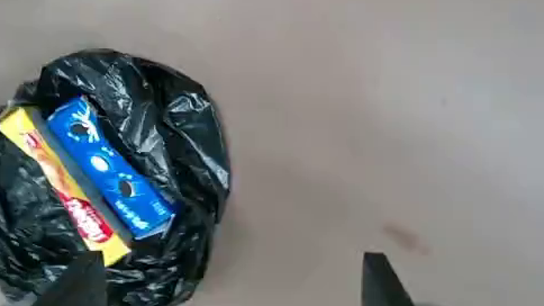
- Cam view up-or-down from the gripper axis for the black bag near x=169, y=113: up
- TCP approach offset of the blue packet near x=111, y=167: 13.4 inches
- left or right from the gripper to the yellow packet near x=65, y=186: left
- the blue packet near x=111, y=167 L/R of the fingertips: left
- the black bag near x=169, y=113 left-right relation to gripper: left
